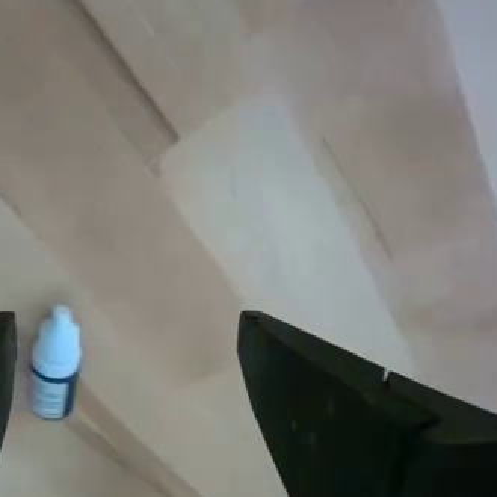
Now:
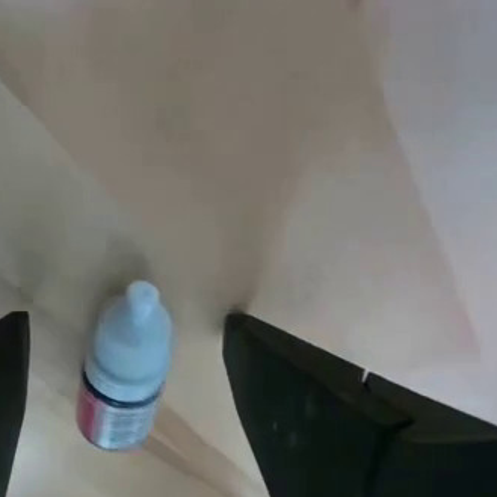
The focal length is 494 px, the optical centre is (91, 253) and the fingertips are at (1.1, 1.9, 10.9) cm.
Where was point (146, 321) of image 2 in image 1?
[65, 325]
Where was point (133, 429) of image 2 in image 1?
[59, 400]
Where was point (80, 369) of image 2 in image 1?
[28, 361]
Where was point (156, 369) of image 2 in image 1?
[72, 356]
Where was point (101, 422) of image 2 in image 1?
[39, 394]
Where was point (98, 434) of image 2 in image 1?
[37, 403]
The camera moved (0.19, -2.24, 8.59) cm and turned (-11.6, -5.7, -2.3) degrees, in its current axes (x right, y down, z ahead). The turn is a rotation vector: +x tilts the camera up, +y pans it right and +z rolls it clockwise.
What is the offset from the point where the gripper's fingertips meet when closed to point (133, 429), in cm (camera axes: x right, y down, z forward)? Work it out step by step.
Same point in image 1: (59, 400)
Lens distortion: small
With the camera's turn undone = (59, 400) rotated by (11.6, 5.7, 2.3) degrees = (105, 295)
Shift in y = 295 - 429 = -134 px
Pixels from centre = 295 - 253 = 42 px
Depth = (focal length * move down - pixels from centre * move ahead) / shift = (494 * (-2.24) - 42 * 8.59) / (-134) = (-1106.56 - 360.78) / (-134) = -1467.34 / (-134) = 11.0 cm
Right of the camera = (x - centre x) * depth / focal length = (133 - 91) * 11.0 / 494 = 0.9 cm
Down from the camera = (y - centre y) * depth / focal length = (429 - 253) * 11.0 / 494 = 3.9 cm
From the fingertips = (right, down, depth) - fingertips = (0.9, 3.9, 11.0) - (1.1, 1.9, 10.9) = (-0.2, 2.0, 0.1) cm
Would the fingertips close on that exact spot? no
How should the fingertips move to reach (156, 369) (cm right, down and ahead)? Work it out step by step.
Same point in image 1: (72, 356)
Lens distortion: small
With the camera's turn undone = (72, 356) rotated by (11.6, 5.7, 2.3) degrees = (119, 255)
Shift in y = 255 - 369 = -114 px
Pixels from centre = 255 - 253 = 2 px
Depth = (focal length * move down - pixels from centre * move ahead) / shift = (494 * (-2.24) - 2 * 8.59) / (-114) = (-1106.56 - 17.18) / (-114) = -1123.74 / (-114) = 9.9 cm
Right of the camera = (x - centre x) * depth / focal length = (156 - 91) * 9.9 / 494 = 1.3 cm
Down from the camera = (y - centre y) * depth / focal length = (369 - 253) * 9.9 / 494 = 2.3 cm
From the fingertips = (right, down, depth) - fingertips = (1.3, 2.3, 9.9) - (1.1, 1.9, 10.9) = (0.2, 0.4, -1.0) cm
Would the fingertips close on that exact spot? yes
